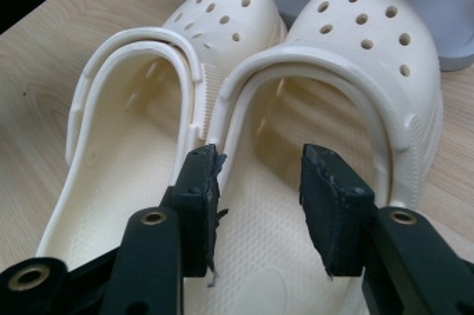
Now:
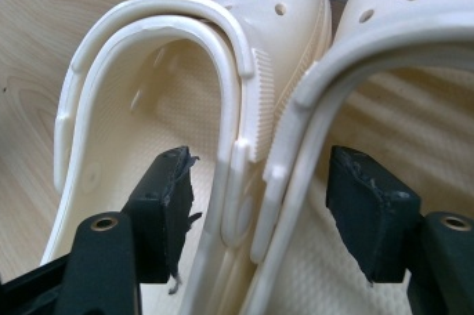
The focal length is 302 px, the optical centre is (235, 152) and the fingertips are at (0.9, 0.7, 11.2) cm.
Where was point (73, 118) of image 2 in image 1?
[82, 110]
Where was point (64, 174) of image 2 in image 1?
[73, 151]
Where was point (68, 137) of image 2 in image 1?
[78, 124]
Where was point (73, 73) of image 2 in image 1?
[85, 78]
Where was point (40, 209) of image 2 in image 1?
[50, 188]
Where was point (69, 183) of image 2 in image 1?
[77, 157]
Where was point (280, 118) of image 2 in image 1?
[214, 108]
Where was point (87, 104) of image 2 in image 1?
[93, 100]
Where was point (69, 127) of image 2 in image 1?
[79, 116]
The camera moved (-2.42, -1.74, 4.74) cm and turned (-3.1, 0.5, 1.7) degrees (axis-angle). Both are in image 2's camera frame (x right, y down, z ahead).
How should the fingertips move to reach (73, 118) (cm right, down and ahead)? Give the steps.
Match in image 1: (82, 110)
Lens distortion: small
Without the rotation = (82, 110) rotated by (3.1, -0.5, -1.7) degrees = (76, 98)
Parallax in y = 98 − 118 = -20 px
Pixels from centre = 98 − 152 = -54 px
Depth = (focal length × move down − pixels from centre × move ahead) ÷ parallax = (302 × (-1.74) − (-54) × 4.74) ÷ (-20) = (-525.48 − (-255.96)) ÷ (-20) = -269.52 ÷ (-20) = 13.5 cm
Right of the camera = (x − centre x) × depth ÷ focal length = (73 − 235) × 13.5 ÷ 302 = -7.2 cm
Down from the camera = (y − centre y) × depth ÷ focal length = (118 − 152) × 13.5 ÷ 302 = -1.5 cm
From the fingertips = (right, down, depth) − fingertips = (-7.2, -1.5, 13.5) − (0.9, 0.7, 11.2) = (-8.1, -2.2, 2.3) cm
Is that point where the fingertips would close? no
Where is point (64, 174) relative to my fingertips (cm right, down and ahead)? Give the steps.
Match in image 1: (73, 151)
Lens distortion: small
Without the rotation = (73, 151) rotated by (3.1, -0.5, -1.7) degrees = (69, 139)
Parallax in y = 139 − 174 = -35 px
Pixels from centre = 139 − 152 = -13 px
Depth = (focal length × move down − pixels from centre × move ahead) ÷ parallax = (302 × (-1.74) − (-13) × 4.74) ÷ (-35) = (-525.48 − (-61.62)) ÷ (-35) = -463.86 ÷ (-35) = 13.3 cm
Right of the camera = (x − centre x) × depth ÷ focal length = (64 − 235) × 13.3 ÷ 302 = -7.5 cm
Down from the camera = (y − centre y) × depth ÷ focal length = (174 − 152) × 13.3 ÷ 302 = 1.0 cm
From the fingertips = (right, down, depth) − fingertips = (-7.5, 1.0, 13.3) − (0.9, 0.7, 11.2) = (-8.4, 0.3, 2.1) cm
Is that point where the fingertips would close? no
